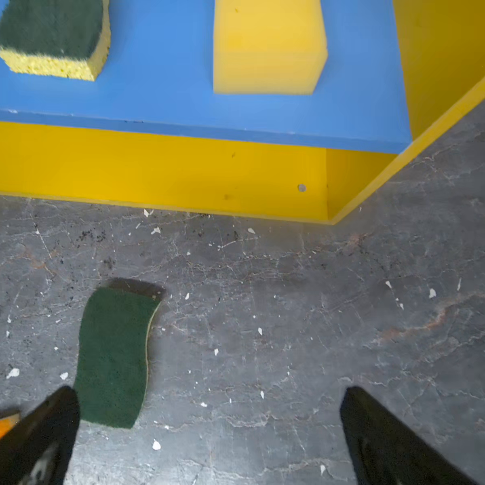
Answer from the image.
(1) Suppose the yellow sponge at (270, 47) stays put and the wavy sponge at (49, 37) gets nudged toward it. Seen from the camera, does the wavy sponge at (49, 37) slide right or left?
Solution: Right.
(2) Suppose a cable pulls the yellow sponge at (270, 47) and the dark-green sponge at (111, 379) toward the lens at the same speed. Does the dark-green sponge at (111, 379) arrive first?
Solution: No.
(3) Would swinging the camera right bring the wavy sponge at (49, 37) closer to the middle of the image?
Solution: No.
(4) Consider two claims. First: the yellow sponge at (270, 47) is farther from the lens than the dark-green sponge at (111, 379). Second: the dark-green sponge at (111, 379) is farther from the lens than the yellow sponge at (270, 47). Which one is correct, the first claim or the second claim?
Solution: The second claim.
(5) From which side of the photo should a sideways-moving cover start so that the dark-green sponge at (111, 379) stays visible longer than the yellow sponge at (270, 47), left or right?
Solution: Right.
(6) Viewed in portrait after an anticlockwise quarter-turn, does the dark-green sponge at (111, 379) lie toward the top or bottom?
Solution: Bottom.
